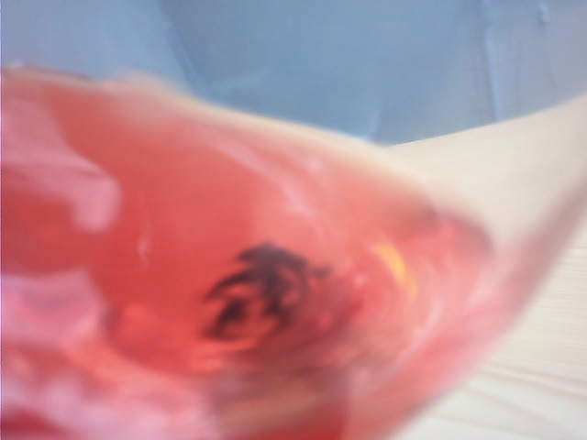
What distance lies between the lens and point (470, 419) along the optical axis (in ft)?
0.753

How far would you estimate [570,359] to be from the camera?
24.0 cm

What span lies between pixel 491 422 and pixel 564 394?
0.137ft

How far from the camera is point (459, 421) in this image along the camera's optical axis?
0.759 ft

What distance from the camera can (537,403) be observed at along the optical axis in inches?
8.81

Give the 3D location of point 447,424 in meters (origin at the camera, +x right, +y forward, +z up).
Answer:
(0.082, 0.232, -0.114)

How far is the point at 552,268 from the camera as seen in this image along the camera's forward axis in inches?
12.41

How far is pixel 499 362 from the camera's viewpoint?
257 millimetres

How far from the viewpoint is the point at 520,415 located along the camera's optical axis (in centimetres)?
22.1

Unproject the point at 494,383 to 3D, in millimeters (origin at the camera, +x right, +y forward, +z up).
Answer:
(114, 244, -96)

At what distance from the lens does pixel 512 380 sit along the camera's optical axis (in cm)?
24.2

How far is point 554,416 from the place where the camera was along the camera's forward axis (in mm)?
214

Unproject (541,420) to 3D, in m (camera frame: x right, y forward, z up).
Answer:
(0.125, 0.215, -0.104)
